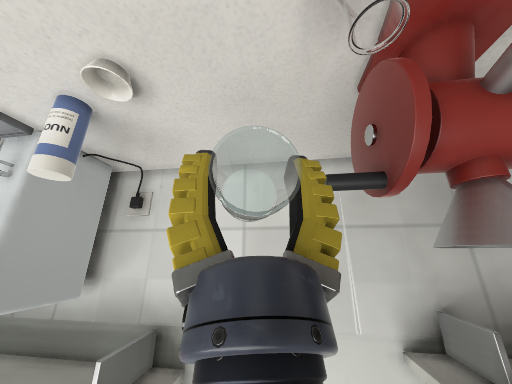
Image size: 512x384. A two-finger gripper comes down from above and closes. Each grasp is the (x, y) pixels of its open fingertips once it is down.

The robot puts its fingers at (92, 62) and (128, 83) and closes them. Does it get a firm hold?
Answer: No

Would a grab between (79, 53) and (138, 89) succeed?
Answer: Yes

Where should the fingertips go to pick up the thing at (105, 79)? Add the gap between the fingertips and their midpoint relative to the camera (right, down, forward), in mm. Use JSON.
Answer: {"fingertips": [[77, 55], [140, 88]], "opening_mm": 90, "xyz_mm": [-248, -204, 334]}

